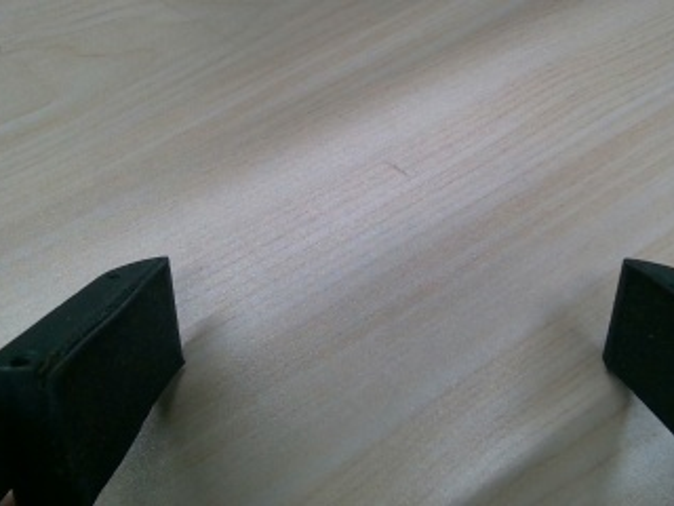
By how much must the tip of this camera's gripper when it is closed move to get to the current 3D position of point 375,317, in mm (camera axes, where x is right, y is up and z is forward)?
(-2, -11, 16)

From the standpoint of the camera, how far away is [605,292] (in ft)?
0.431

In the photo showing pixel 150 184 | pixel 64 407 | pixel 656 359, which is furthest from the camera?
pixel 150 184

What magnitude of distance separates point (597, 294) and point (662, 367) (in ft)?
0.171

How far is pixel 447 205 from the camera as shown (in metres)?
0.148

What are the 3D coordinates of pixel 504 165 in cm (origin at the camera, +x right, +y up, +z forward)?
(5.8, 3.0, 15.5)

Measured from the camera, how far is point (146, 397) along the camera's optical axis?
0.278 ft

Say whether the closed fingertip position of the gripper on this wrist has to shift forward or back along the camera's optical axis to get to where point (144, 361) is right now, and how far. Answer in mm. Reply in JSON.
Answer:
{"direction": "back", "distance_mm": 30}

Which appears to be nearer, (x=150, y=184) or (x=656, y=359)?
(x=656, y=359)

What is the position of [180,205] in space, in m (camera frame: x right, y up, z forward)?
(-0.051, 0.015, 0.150)

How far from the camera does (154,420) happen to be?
11.7 cm

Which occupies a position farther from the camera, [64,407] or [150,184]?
[150,184]

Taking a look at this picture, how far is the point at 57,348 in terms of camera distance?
63 millimetres

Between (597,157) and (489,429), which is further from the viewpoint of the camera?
(597,157)

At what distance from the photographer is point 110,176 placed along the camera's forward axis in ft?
0.514

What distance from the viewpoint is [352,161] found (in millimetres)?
157

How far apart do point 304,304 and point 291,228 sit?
2.6 centimetres

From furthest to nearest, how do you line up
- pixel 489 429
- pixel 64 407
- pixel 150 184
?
pixel 150 184
pixel 489 429
pixel 64 407

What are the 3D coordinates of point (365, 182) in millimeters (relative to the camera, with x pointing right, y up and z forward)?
(10, 24, 153)

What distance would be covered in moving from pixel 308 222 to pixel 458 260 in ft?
0.157

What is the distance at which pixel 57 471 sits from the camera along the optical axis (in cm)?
6.2

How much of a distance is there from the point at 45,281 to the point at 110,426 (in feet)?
0.278

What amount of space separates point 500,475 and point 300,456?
0.049m

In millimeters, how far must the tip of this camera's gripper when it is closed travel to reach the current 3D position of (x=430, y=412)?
35

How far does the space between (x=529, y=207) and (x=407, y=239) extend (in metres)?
0.042

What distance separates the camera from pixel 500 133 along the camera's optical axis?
0.531 ft

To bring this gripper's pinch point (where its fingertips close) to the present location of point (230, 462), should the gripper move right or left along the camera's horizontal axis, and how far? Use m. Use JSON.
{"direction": "left", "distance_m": 0.039}
